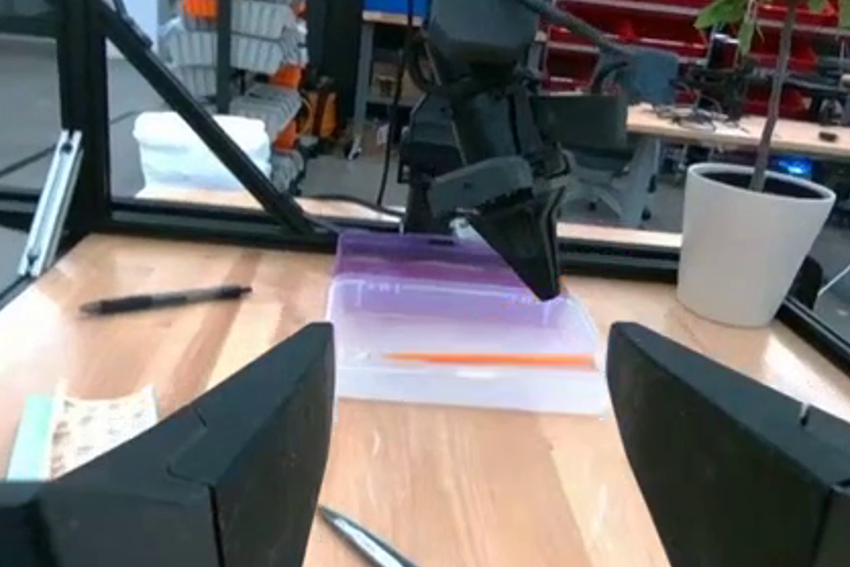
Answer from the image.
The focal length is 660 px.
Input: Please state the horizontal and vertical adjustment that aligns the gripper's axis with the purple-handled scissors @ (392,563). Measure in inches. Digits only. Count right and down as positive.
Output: [-0.7, 8.3]
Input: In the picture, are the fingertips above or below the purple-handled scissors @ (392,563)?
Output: above
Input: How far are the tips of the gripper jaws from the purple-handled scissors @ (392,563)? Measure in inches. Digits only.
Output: 10.3
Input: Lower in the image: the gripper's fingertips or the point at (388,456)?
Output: the point at (388,456)
